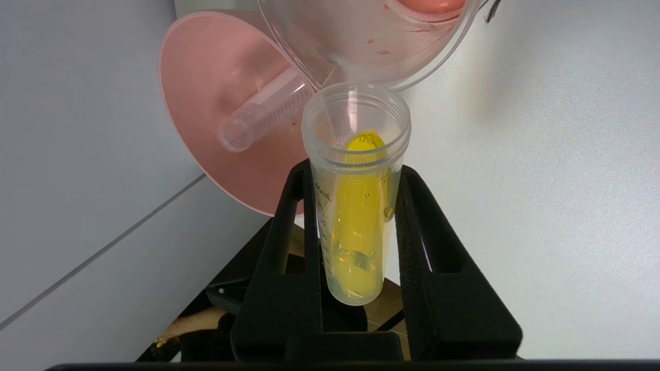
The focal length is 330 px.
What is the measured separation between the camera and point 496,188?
0.239 m

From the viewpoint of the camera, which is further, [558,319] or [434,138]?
[558,319]

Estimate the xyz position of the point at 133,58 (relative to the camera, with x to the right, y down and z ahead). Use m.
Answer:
(-0.165, -0.107, 0.282)

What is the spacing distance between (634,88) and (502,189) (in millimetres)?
93

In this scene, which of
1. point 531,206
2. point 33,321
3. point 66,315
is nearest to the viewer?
point 531,206

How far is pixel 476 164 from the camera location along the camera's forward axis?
0.236 meters

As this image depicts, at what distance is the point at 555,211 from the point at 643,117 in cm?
7.6

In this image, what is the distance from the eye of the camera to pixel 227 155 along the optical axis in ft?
0.941

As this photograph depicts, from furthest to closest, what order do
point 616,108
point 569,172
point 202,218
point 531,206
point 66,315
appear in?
1. point 202,218
2. point 66,315
3. point 531,206
4. point 569,172
5. point 616,108

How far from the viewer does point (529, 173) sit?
0.721ft

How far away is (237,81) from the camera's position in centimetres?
27.6

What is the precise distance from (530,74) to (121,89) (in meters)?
0.309

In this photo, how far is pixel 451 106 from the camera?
0.222 meters

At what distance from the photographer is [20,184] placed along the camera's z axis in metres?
0.249

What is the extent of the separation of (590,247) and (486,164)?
0.090 meters

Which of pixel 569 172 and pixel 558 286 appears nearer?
pixel 569 172

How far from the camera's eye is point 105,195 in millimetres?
321

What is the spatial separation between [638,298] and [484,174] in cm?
13.5

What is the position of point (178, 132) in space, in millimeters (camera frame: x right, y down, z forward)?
(-119, -41, 265)

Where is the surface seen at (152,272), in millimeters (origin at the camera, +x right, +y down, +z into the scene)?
(-245, 126, 465)

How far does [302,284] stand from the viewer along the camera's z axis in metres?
0.078

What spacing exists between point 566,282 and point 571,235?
0.049m

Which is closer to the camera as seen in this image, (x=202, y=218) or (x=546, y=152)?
(x=546, y=152)
